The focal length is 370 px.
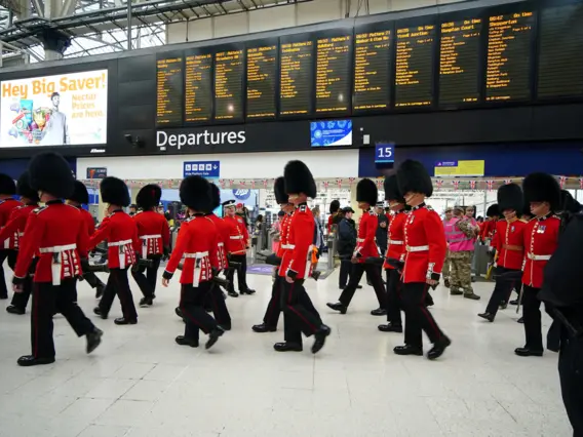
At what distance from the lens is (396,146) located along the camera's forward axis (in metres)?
8.04

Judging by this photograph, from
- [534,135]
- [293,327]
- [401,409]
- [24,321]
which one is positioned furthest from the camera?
[534,135]

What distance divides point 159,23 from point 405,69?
31.4 feet

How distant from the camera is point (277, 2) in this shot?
10.9 meters

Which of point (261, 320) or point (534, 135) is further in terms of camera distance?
point (534, 135)

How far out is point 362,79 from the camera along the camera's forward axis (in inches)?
316

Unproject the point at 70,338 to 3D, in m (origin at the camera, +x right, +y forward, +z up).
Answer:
(-2.33, 4.01, -1.26)

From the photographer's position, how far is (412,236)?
139 inches

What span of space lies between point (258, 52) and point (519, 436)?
867cm

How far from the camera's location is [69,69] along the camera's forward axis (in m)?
10.4

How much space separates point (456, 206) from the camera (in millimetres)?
7266

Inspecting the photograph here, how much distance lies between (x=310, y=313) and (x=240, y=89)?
690 cm

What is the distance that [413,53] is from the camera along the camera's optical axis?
24.9 feet

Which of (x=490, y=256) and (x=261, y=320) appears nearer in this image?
(x=261, y=320)

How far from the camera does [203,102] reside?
928 centimetres

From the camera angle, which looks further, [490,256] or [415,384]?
[490,256]

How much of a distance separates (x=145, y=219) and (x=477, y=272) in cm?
747

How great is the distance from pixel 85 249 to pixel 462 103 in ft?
23.2

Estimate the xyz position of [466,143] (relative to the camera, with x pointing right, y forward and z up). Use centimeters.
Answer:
(362, 759, 156)

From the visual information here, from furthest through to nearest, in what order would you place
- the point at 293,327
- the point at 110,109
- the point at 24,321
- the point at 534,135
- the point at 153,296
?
the point at 110,109, the point at 534,135, the point at 153,296, the point at 24,321, the point at 293,327

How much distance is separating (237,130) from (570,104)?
690cm

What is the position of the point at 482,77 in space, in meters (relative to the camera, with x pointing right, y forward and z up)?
(3.76, 7.20, 2.77)

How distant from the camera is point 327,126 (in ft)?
27.6
